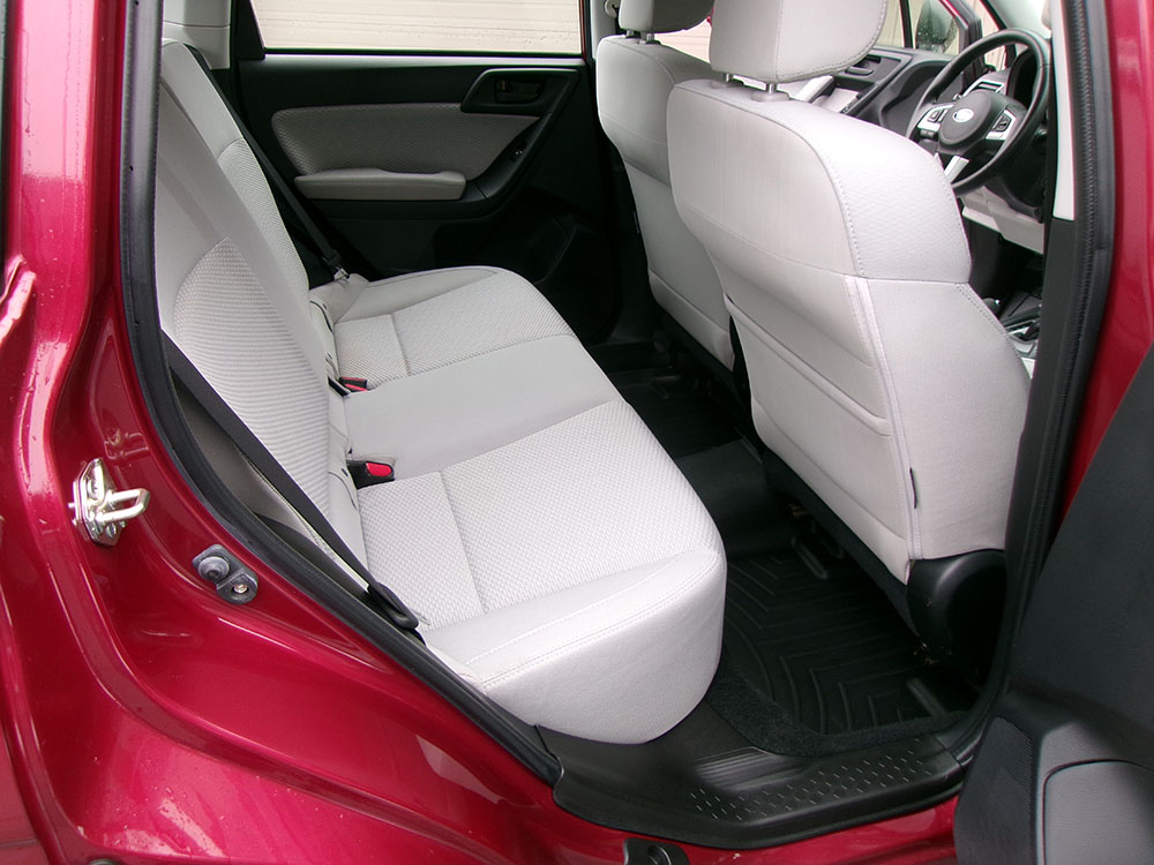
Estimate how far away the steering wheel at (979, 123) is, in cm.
200.7
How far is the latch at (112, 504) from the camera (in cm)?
66.5
